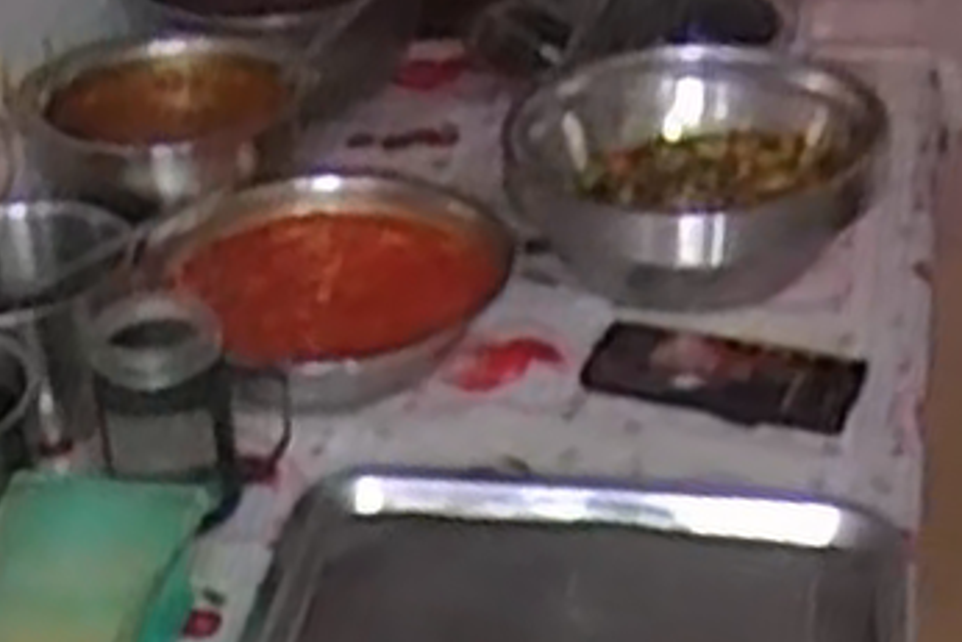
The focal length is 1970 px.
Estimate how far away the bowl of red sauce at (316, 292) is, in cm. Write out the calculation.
Edges: (161, 274), (509, 274)
Actual size ≈ 23.0 cm
Size in pixels = 509 − 161 = 348 px
Distance from the camera = focal length × actual size / size in pixels = 1970 × 23.0 / 348 = 130.2 cm
